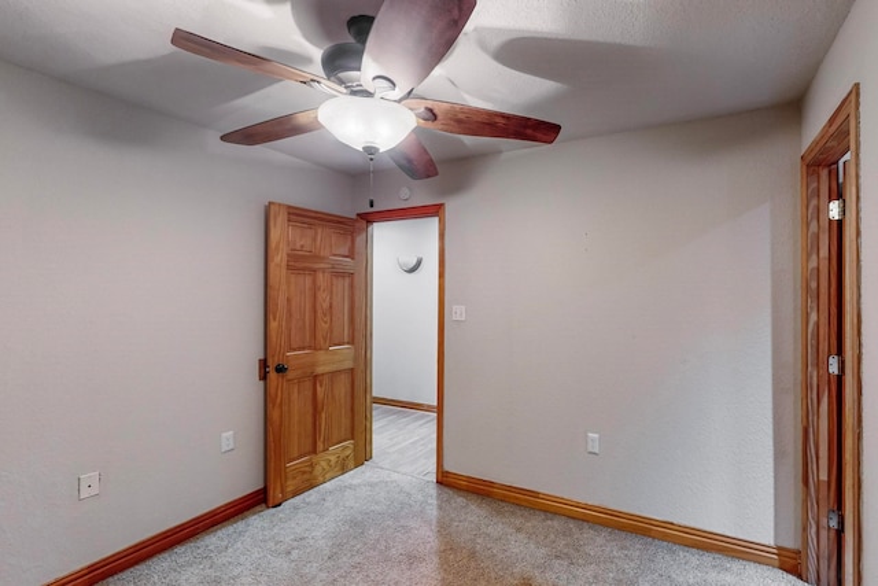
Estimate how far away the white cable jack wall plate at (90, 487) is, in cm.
205.9
